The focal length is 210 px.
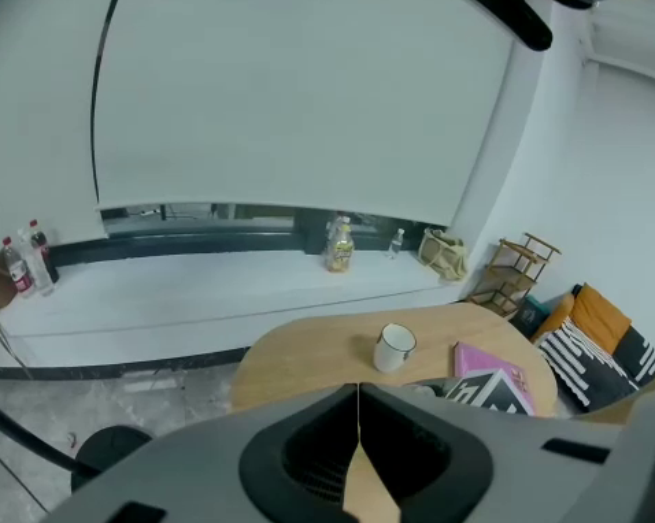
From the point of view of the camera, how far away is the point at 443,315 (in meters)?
0.63

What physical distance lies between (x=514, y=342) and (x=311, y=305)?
0.81m

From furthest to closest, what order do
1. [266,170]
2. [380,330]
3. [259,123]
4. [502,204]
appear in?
1. [502,204]
2. [266,170]
3. [259,123]
4. [380,330]

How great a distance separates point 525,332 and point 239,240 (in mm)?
2320

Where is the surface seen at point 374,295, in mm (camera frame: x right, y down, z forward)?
(223, 158, 954)

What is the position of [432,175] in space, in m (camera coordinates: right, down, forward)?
(0.533, -0.464, 0.973)

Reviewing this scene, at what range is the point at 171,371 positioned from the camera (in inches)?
28.68

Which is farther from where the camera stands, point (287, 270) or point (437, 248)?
point (437, 248)

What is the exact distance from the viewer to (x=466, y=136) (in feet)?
3.00

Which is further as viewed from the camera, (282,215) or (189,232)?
(282,215)

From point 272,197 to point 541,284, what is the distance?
90.34 inches

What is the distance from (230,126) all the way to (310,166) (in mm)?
301

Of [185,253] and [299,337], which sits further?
[185,253]

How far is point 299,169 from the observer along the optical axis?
2.429 ft

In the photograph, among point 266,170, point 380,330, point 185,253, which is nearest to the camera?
point 380,330

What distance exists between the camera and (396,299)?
1.05 meters

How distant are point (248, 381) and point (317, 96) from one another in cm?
84.4

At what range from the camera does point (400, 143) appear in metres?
0.82

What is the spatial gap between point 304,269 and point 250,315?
28.8 cm

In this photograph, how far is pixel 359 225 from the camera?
1.30 meters

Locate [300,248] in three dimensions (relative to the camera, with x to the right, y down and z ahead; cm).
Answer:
(-13.1, -6.4, 102.4)

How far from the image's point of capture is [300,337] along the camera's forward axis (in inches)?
18.50

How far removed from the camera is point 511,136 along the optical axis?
0.83m
